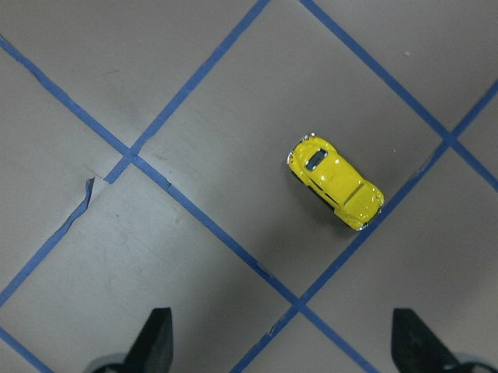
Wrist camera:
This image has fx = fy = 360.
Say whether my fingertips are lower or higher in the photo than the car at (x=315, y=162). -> The fingertips are lower in the photo.
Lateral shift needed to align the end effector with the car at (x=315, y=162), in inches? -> 2.0in right to line up with the car at (x=315, y=162).
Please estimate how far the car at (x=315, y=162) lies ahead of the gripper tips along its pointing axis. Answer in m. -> About 0.205m, forward only.
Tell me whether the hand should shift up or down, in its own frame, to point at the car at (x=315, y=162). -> In the end effector's frame, the vertical direction toward the car at (x=315, y=162) is up.
